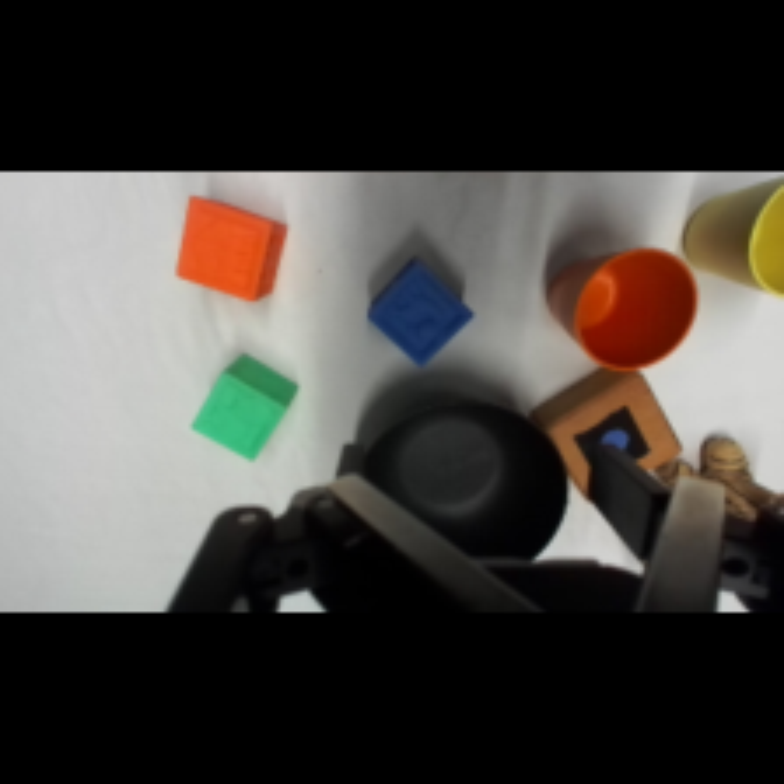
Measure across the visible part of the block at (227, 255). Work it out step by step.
Physical size ≈ 5.6 cm
Edges: (216, 290), (243, 210)
Size in pixels = sqrt((243 - 216)^2 + (290 - 210)^2) = 84 px
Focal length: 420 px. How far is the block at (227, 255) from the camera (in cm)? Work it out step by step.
Depth = focal length * physical size / size in pixels = 420 * 5.6 / 84 = 28.0 cm
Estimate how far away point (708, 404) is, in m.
0.38
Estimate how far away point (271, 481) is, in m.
0.40
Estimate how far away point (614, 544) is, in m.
0.43
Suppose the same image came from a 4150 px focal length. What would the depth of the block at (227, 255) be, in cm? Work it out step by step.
Depth = focal length * physical size / size in pixels = 4150 * 5.6 / 84 = 276.7 cm
